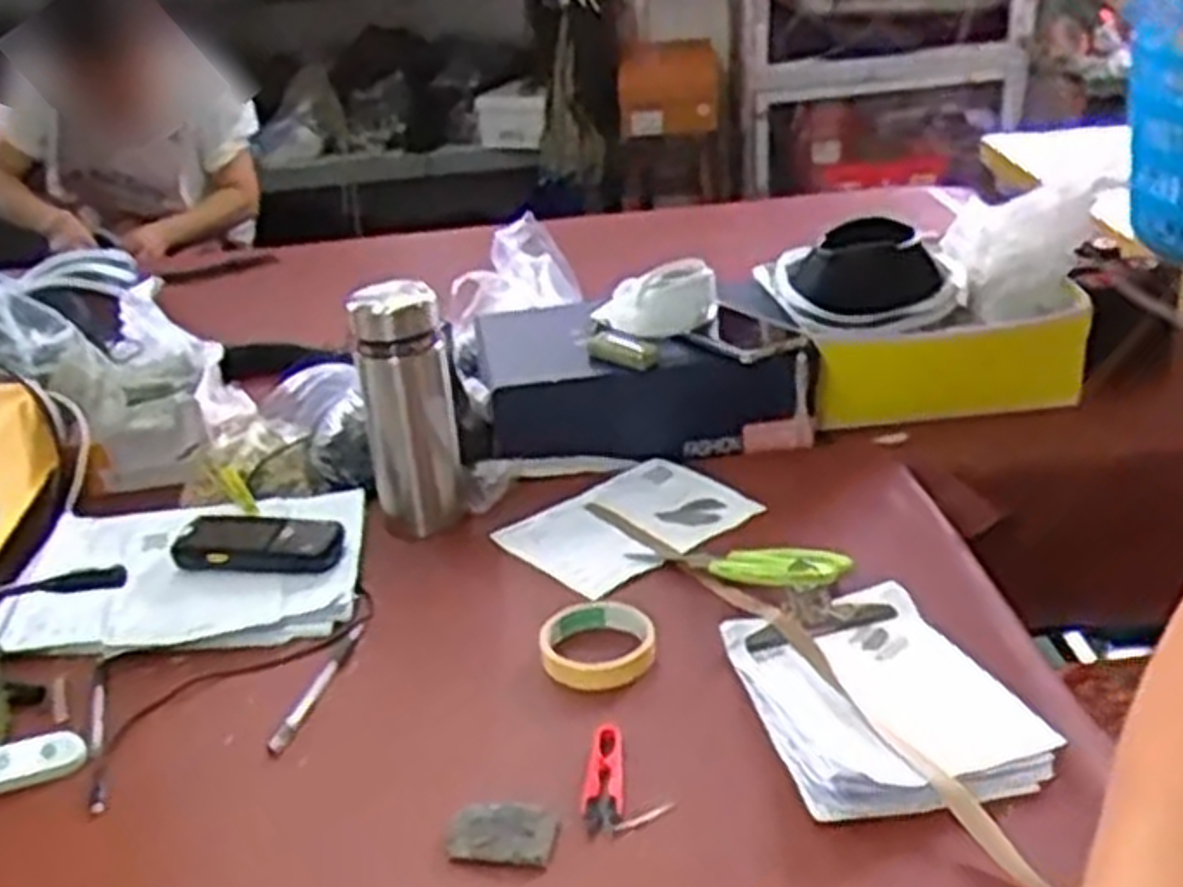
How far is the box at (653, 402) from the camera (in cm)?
125.4
